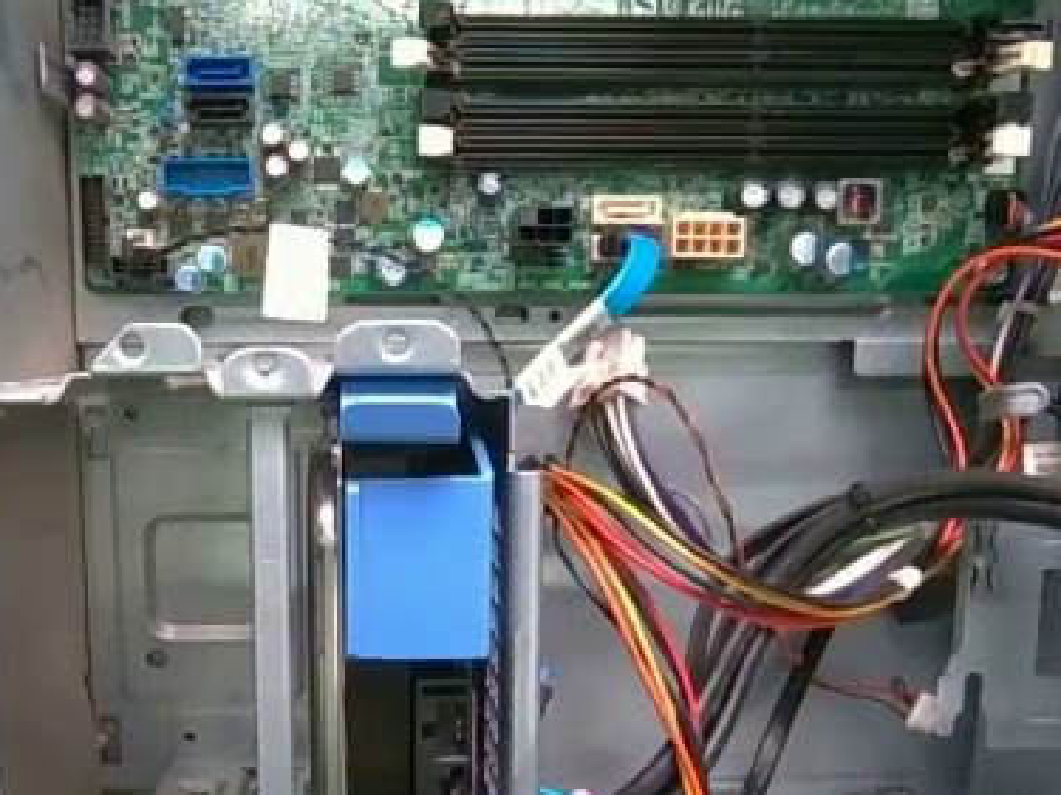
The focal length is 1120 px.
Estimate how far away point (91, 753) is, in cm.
30.5
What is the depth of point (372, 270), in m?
0.292
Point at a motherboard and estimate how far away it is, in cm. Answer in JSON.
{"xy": [459, 63], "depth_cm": 27.9}
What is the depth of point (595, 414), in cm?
29.6
